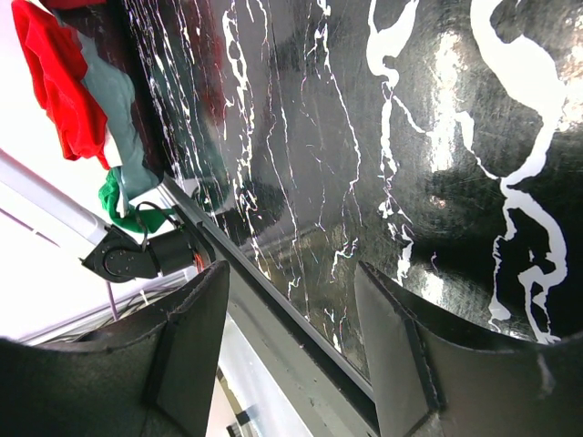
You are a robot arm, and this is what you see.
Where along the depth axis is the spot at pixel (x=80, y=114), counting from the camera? 43.9 centimeters
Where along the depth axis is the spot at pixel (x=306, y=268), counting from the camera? 23.3 centimeters
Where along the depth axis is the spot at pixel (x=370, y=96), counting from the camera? 12.9 centimeters
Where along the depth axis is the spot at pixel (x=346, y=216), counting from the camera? 17.0 centimeters
